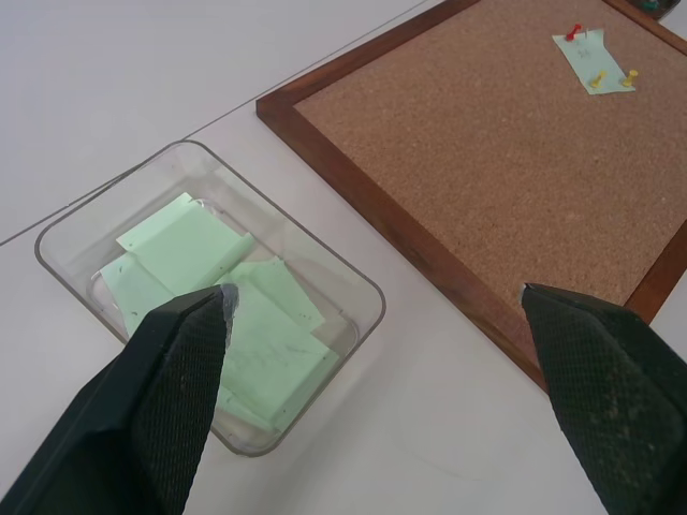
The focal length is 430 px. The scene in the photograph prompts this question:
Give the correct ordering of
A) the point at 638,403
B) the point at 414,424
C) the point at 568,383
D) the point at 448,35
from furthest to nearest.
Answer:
the point at 448,35, the point at 414,424, the point at 568,383, the point at 638,403

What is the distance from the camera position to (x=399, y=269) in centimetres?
27.3

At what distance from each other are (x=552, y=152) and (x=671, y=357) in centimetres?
29.7

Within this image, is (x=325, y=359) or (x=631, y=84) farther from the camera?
(x=631, y=84)

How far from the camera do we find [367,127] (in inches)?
12.13

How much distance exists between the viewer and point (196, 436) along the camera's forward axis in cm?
7.9

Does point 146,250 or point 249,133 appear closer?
point 146,250

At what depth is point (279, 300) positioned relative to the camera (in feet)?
0.819

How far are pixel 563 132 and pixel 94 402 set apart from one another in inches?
14.49

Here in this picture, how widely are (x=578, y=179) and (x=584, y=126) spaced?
0.199 feet

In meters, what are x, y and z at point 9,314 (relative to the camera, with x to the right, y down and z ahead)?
(-0.178, 0.030, 0.221)

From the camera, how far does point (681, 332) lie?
28.4 cm

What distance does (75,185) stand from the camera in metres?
0.266

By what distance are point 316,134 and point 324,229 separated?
0.071 metres

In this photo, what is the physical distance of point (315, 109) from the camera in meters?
0.308

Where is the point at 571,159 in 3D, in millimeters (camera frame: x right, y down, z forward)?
(176, -77, 323)

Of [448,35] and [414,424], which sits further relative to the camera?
[448,35]

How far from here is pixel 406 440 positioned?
23.0cm

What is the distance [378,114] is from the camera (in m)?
0.315

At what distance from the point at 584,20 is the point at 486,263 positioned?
314 millimetres

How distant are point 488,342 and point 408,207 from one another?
100 mm

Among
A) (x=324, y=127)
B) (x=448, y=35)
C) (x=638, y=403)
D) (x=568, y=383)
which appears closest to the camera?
(x=638, y=403)

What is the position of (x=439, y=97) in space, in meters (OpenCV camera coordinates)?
(0.076, -0.128, 0.333)
